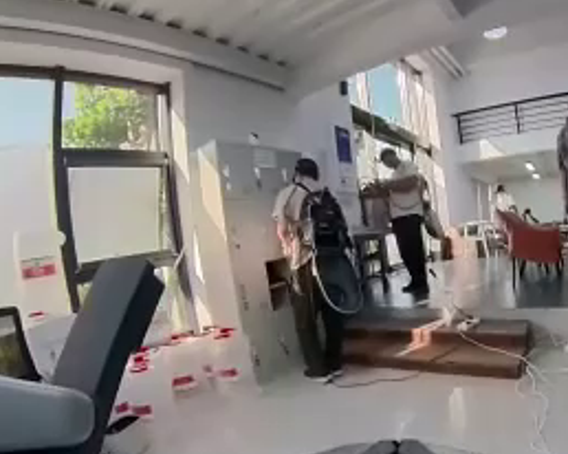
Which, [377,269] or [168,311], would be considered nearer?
[168,311]

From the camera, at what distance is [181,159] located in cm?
296.6

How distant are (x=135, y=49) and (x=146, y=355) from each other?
2272mm

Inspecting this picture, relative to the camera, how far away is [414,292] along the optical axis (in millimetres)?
3601

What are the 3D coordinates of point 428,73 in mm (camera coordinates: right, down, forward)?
(2665, -3186, 6127)

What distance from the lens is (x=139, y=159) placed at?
2.971 metres

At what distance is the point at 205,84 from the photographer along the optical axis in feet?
10.187

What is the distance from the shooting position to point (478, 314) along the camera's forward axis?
2.335 metres

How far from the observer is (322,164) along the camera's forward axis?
4074 millimetres

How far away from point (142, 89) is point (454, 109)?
5722 mm

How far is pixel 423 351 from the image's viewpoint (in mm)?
2188

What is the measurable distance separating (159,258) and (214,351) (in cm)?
100.3

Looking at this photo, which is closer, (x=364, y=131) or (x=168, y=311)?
(x=168, y=311)

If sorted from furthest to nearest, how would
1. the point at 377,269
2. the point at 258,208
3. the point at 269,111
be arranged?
1. the point at 377,269
2. the point at 269,111
3. the point at 258,208

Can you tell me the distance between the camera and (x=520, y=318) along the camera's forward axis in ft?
6.861

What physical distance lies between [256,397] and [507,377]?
1745 millimetres

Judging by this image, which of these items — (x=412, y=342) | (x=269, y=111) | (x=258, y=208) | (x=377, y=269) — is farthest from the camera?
(x=377, y=269)

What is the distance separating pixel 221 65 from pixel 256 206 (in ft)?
4.639

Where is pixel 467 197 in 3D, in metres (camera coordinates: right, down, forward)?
(3.512, -0.695, 5.883)

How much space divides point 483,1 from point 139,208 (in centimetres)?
325.6

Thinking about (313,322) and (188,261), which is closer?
(313,322)

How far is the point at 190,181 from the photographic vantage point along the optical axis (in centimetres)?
284.8

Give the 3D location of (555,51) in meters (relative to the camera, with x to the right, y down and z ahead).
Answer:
(4.754, -3.664, 4.719)
